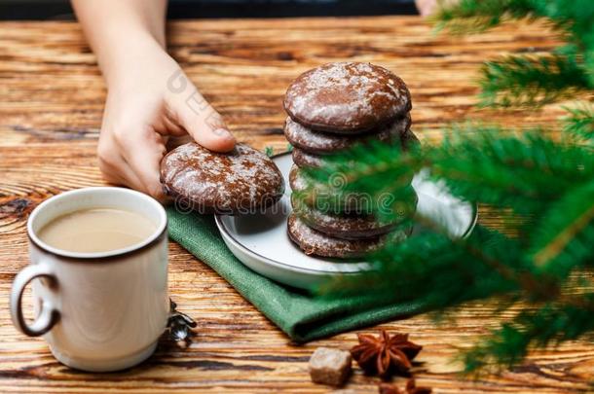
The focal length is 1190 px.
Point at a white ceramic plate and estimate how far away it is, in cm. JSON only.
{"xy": [312, 270], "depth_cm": 70.8}
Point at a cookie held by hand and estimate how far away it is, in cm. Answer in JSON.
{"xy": [221, 179], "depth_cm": 76.6}
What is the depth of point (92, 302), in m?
0.638
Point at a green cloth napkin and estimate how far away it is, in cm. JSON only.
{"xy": [277, 295], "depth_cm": 72.0}
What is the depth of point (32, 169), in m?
0.891
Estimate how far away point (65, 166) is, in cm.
89.7
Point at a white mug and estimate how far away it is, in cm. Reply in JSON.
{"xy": [95, 286], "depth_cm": 63.3}
